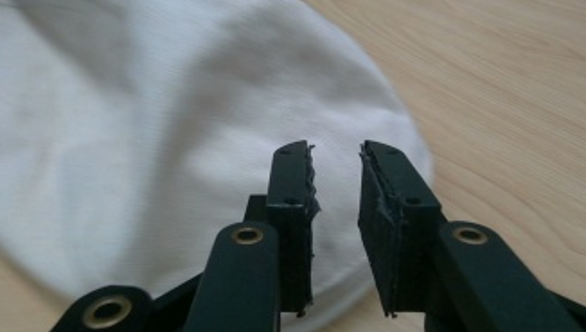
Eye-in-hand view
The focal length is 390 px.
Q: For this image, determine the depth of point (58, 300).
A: The camera is 16.0 centimetres from point (58, 300).
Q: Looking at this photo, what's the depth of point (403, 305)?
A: The camera is 8.1 centimetres from point (403, 305).
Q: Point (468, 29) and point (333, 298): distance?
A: roughly 23.6 centimetres
